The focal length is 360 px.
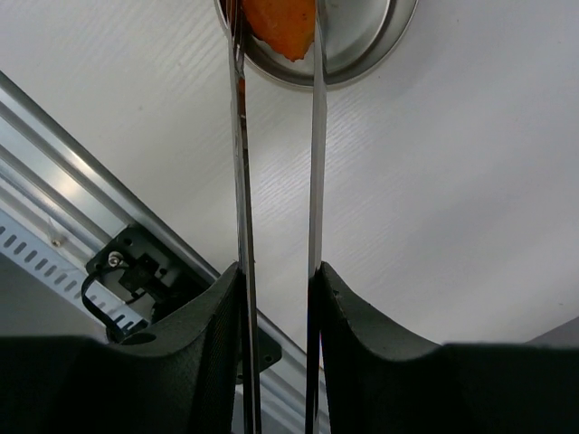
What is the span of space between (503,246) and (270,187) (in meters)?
0.213

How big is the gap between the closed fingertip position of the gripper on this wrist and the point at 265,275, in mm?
183

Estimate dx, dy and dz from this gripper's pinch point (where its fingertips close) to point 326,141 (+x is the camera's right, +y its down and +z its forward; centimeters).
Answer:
(3.2, -8.1, 12.4)

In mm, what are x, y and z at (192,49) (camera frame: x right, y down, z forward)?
(-68, -119, 245)

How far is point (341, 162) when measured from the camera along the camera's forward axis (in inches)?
11.03

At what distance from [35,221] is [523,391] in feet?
1.193

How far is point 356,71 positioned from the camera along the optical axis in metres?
0.236

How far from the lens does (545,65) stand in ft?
0.811

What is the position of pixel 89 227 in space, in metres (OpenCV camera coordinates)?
(-0.175, 0.006, 0.308)

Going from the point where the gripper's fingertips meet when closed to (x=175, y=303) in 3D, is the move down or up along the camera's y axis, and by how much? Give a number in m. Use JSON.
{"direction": "down", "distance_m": 0.052}

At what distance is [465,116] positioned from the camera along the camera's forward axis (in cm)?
26.3

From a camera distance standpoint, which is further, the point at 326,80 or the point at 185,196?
the point at 185,196

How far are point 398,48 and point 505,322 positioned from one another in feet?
0.930

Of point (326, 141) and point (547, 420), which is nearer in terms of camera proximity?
point (547, 420)

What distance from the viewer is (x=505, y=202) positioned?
0.294 meters

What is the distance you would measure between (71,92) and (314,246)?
0.224 meters

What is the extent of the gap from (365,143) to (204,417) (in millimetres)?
236

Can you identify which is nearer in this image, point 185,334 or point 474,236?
point 185,334

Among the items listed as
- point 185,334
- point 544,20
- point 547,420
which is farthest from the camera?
point 544,20

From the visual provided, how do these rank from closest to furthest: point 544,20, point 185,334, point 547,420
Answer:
point 547,420, point 185,334, point 544,20

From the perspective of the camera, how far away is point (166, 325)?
0.274 feet

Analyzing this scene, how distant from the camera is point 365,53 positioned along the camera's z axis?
23.5 cm

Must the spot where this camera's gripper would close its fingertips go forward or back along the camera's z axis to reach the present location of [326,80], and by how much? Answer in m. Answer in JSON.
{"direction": "forward", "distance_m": 0.095}

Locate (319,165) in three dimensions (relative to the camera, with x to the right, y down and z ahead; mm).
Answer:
(24, -43, 282)

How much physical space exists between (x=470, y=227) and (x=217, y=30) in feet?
0.837

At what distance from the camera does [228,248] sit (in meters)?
0.316

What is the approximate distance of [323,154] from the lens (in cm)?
27.8
